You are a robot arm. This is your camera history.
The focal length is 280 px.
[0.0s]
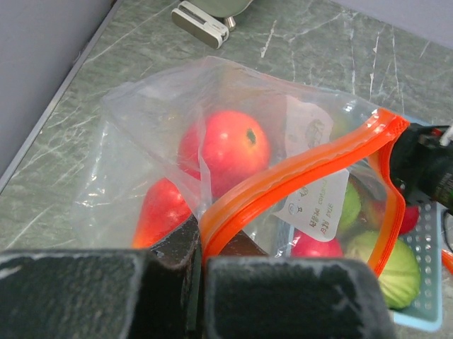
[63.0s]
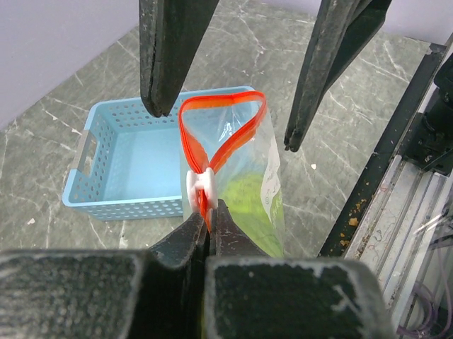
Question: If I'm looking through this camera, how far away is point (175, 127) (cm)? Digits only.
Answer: 55.5

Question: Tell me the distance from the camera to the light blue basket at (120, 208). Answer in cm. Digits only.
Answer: 40.9

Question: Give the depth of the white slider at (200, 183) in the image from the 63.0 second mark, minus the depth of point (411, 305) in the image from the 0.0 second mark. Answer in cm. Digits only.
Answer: -23.2

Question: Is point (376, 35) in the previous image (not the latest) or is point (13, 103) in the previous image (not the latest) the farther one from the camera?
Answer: point (376, 35) in the previous image (not the latest)

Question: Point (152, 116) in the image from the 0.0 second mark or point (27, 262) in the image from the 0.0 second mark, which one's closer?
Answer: point (27, 262) in the image from the 0.0 second mark

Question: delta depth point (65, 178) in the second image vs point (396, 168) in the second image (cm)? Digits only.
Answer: 6.9

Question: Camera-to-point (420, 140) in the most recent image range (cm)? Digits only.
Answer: 46.8

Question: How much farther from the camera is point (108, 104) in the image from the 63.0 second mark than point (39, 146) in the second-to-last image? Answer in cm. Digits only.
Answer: 10.1

